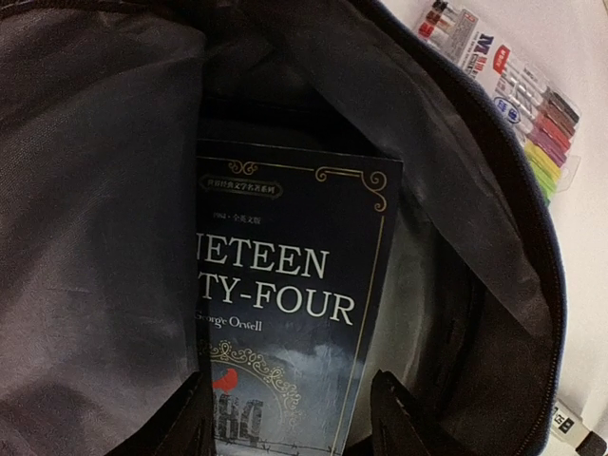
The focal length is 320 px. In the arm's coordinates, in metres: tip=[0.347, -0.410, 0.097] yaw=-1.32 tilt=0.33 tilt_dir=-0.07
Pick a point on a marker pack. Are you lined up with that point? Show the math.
Marker pack: pixel (543, 118)
Where the gripper would land: (284, 317)
Offset right in the image ≈ 0.183 m
Offset up in the image ≈ 0.112 m
Image right, in the arm's axes = (cos(yaw), sin(yaw)) = (cos(-1.32), sin(-1.32)) = (0.248, -0.969)
Image up, in the arm's axes = (-sin(yaw), cos(yaw)) = (0.969, 0.248)
Move = offset right × image right + offset up × image up = 0.183 × (0.248, -0.969) + 0.112 × (0.969, 0.248) = (0.154, -0.150) m
New position = tip + move = (0.347, -0.410) + (0.154, -0.150) = (0.501, -0.560) m
Length of the move = √(0.154² + (-0.150)²) = 0.215 m
Lined up (within 0.02 m)? 0.215 ≥ 0.02, so no
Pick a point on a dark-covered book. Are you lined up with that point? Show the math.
Dark-covered book: pixel (294, 223)
Where the gripper would land: (284, 317)
Offset right in the image ≈ 0.005 m
Offset up in the image ≈ 0.045 m
Image right, in the arm's axes = (cos(yaw), sin(yaw)) = (cos(-1.32), sin(-1.32)) = (0.248, -0.969)
Image up, in the arm's axes = (-sin(yaw), cos(yaw)) = (0.969, 0.248)
Move = offset right × image right + offset up × image up = 0.005 × (0.248, -0.969) + 0.045 × (0.969, 0.248) = (0.045, 0.006) m
New position = tip + move = (0.347, -0.410) + (0.045, 0.006) = (0.392, -0.404) m
Length of the move = √(0.045² + 0.006²) = 0.045 m
Lined up (within 0.02 m)? 0.045 ≥ 0.02, so no
